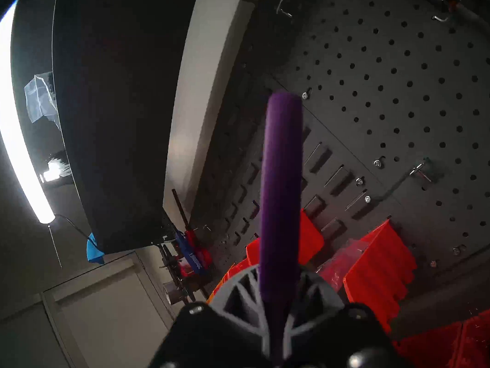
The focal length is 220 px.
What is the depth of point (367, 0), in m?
0.228
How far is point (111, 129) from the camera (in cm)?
53.4
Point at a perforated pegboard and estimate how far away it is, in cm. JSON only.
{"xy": [431, 105], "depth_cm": 22.9}
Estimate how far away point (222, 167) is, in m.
0.558
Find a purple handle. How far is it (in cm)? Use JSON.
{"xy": [281, 185], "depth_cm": 7.3}
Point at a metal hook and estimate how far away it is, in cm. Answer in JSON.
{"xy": [419, 170], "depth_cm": 25.7}
